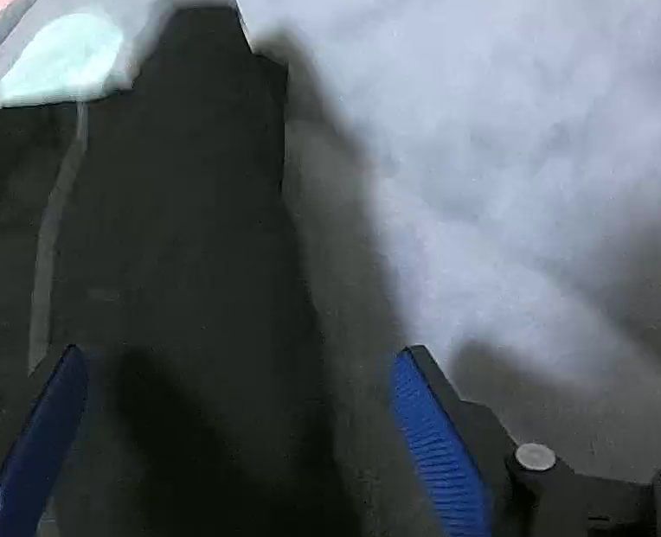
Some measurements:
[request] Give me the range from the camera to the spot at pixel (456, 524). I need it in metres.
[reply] About 0.077 m from the camera.
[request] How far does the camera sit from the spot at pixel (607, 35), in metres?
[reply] The camera is 0.144 m from the spot at pixel (607, 35).
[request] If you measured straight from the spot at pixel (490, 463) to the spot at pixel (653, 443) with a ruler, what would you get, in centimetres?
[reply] Best guess: 6.2 cm.
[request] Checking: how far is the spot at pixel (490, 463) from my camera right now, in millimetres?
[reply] Estimated at 76 mm.
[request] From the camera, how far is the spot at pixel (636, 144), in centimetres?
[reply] It's 13.1 cm away.
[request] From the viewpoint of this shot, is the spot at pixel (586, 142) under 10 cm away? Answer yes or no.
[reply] No.
